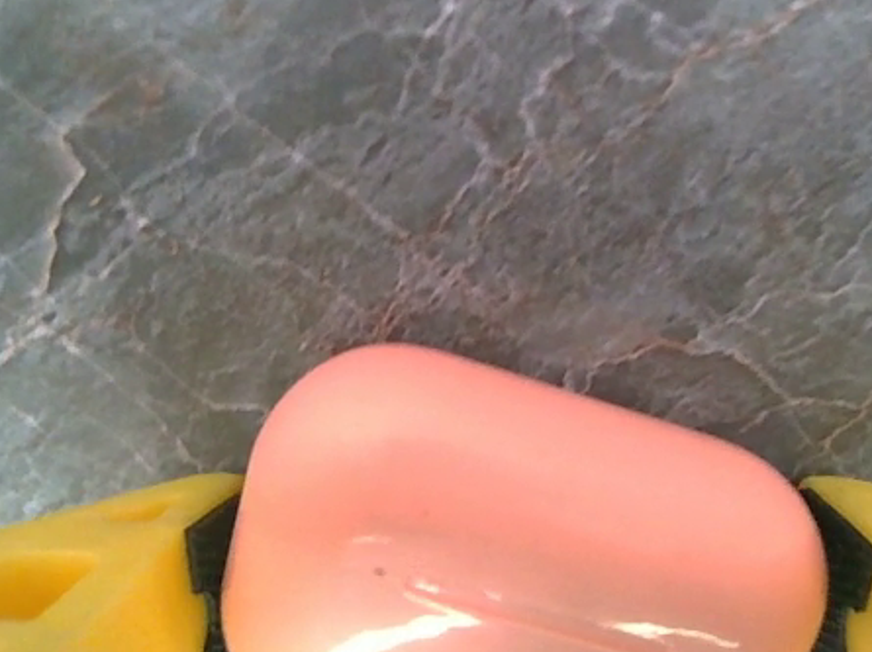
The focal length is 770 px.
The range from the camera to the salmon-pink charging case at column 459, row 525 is 7.2 centimeters.
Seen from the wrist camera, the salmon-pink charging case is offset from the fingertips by 0.7 centimeters to the left.
